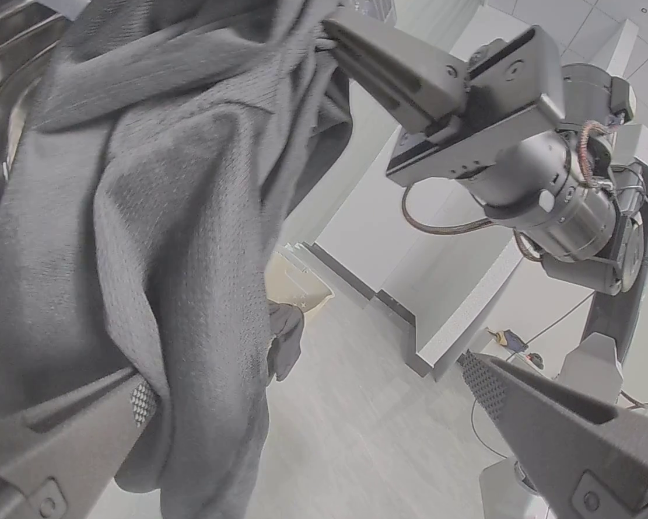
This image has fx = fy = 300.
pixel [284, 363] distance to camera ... 0.61 m
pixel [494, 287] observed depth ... 1.74 m
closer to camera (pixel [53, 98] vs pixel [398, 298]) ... Pixel [53, 98]
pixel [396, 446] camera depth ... 1.05 m
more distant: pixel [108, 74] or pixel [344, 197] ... Pixel [344, 197]
